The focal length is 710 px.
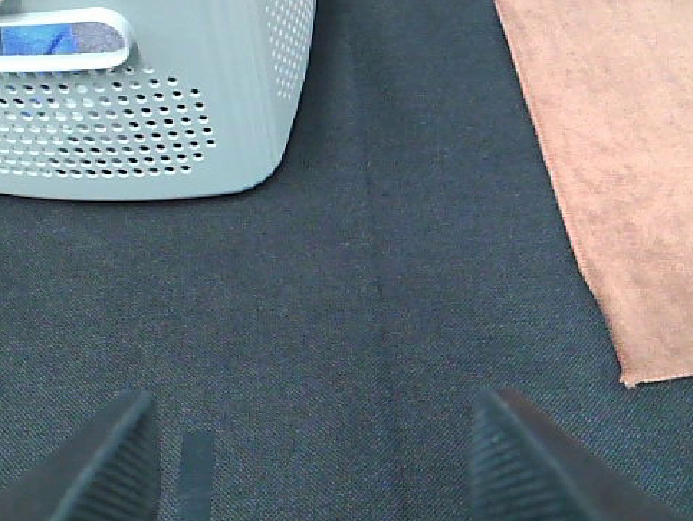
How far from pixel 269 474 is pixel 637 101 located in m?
0.35

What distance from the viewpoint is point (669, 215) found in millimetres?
434

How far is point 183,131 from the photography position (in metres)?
0.40

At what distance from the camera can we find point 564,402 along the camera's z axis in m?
0.36

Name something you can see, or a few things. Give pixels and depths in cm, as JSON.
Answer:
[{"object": "basket", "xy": [125, 85], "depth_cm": 37.2}]

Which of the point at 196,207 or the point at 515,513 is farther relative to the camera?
the point at 196,207

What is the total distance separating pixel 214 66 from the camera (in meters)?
0.37

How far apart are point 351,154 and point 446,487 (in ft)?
0.74

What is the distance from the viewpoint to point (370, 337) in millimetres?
391

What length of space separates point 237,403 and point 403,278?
119 mm

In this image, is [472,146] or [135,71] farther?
[472,146]

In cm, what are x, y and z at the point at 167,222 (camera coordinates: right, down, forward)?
(-11.4, -2.4, 44.5)

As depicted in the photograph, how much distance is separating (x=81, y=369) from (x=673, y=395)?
309 mm

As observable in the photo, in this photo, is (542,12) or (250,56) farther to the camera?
(542,12)

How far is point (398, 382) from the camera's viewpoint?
0.38 meters

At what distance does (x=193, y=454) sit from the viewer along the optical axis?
35.5 cm

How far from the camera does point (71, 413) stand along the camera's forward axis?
1.215 feet

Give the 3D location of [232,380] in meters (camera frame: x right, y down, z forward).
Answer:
(-0.061, 0.064, 0.379)
